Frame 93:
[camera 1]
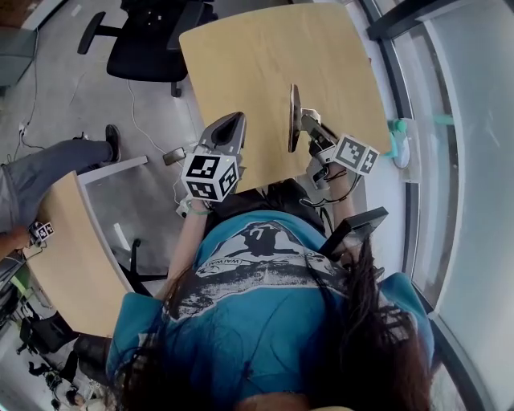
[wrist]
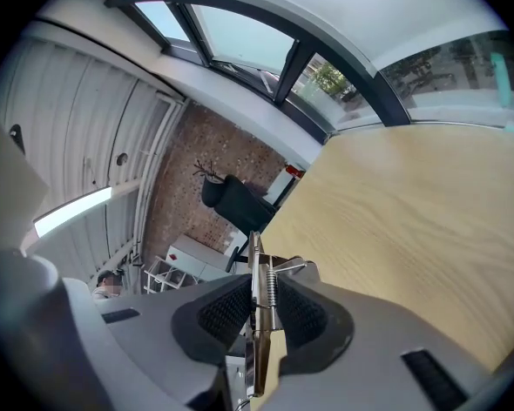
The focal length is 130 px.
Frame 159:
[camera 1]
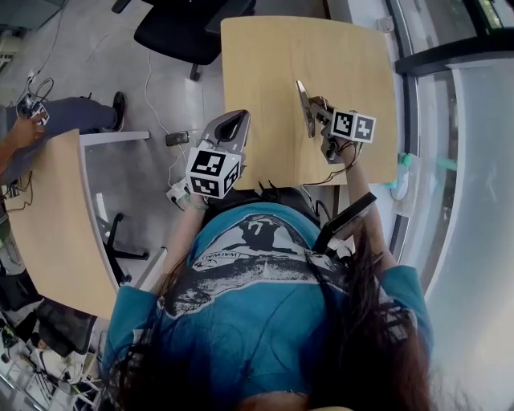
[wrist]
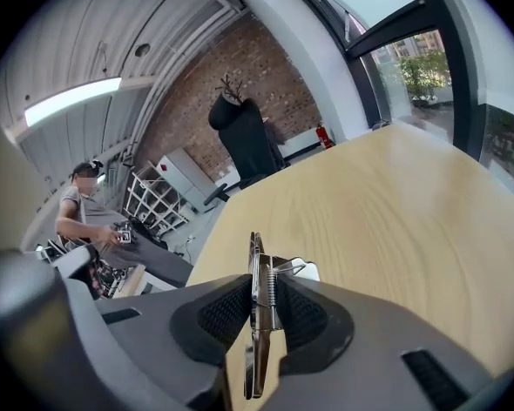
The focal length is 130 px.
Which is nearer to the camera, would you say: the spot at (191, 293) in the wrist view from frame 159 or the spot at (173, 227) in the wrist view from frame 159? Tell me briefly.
Should be the spot at (191, 293) in the wrist view from frame 159.
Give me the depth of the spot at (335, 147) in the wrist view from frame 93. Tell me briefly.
0.376 m or so.
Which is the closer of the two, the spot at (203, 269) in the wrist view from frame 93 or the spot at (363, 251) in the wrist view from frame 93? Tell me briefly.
Should be the spot at (363, 251) in the wrist view from frame 93.
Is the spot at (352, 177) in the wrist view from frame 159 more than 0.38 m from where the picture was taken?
nope
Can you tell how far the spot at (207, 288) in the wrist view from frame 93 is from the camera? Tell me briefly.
That's 0.071 m.
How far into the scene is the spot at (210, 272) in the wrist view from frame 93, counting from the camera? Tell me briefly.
Maybe 2.649 m.
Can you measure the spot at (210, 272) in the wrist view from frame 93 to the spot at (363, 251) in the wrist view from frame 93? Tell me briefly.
Around 3.111 m.
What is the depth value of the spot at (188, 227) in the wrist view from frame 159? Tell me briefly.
Estimated at 3.109 m.
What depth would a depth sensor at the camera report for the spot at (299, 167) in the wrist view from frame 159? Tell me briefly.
Around 0.341 m.
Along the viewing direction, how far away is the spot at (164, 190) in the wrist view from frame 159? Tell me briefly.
Looks like 3.423 m.
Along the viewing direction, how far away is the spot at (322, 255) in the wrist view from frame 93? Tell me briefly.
The depth is 0.226 m.
